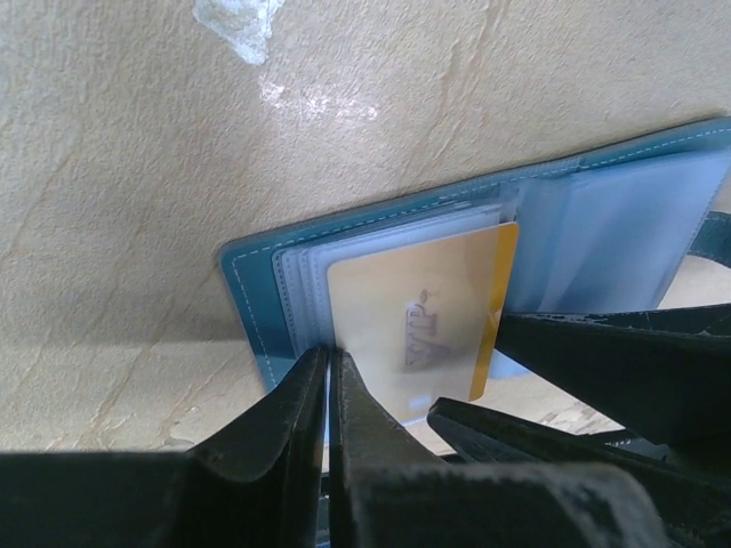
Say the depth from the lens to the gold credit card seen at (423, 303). 14.4cm
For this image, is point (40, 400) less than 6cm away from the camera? no
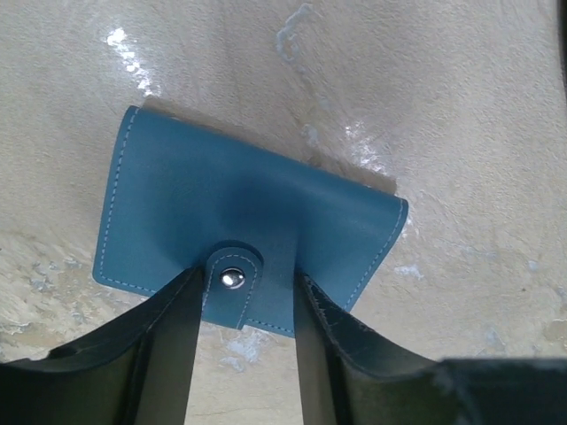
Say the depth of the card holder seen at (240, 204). 13.4cm
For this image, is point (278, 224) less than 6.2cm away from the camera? no
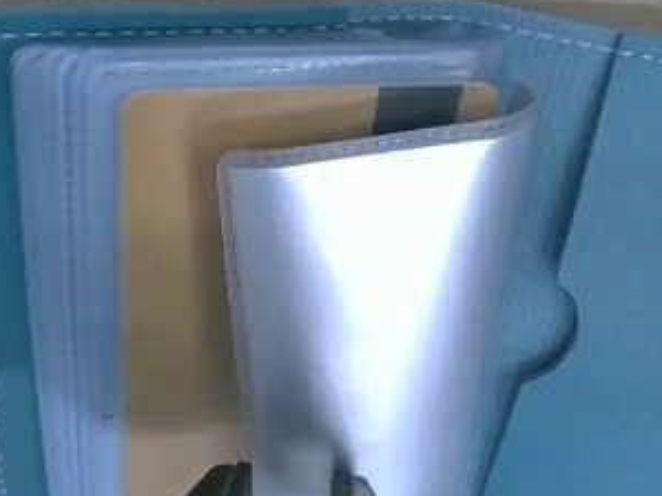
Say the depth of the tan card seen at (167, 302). 14.6cm
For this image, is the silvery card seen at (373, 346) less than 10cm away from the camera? no
